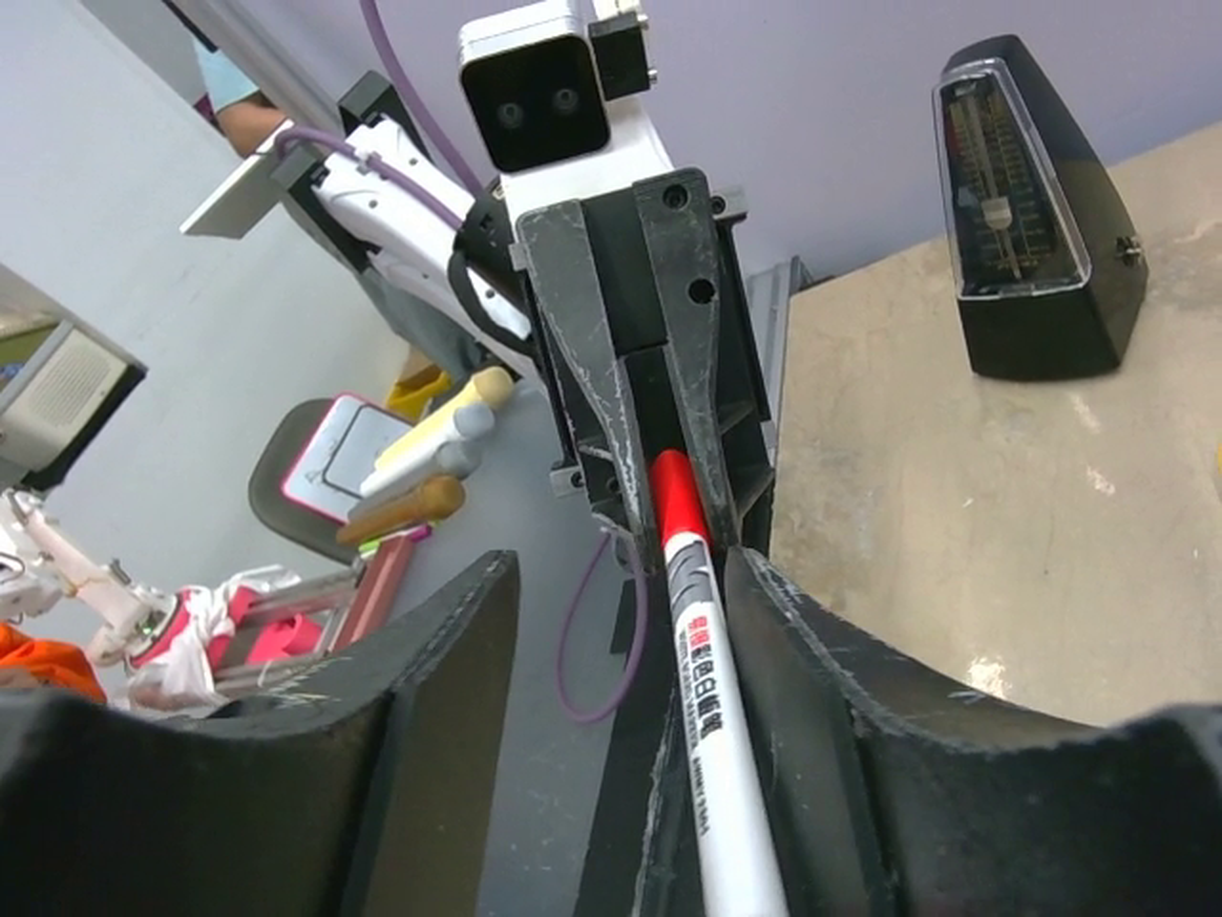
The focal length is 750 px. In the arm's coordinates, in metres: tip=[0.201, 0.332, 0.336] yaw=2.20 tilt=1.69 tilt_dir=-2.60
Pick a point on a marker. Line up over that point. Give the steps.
Marker: at (739, 877)
Where the gripper would land: (656, 595)
Gap right in the image ≈ 0.020 m
Gap up in the image ≈ -0.064 m
Image right, in the arm's axes = (cos(yaw), sin(yaw)) = (cos(2.20), sin(2.20)) = (-0.589, 0.808)
Image up, in the arm's axes = (-sin(yaw), cos(yaw)) = (-0.808, -0.589)
Move = gap right * image right + gap up * image up = 0.020 * (-0.589, 0.808) + (-0.064) * (-0.808, -0.589) = (0.040, 0.054) m
New position = tip + move = (0.201, 0.332) + (0.040, 0.054) = (0.241, 0.386) m
Distance to move = sqrt(0.040^2 + 0.054^2) = 0.067 m
Already lined up (within 0.02 m)? 0.067 >= 0.02, so no
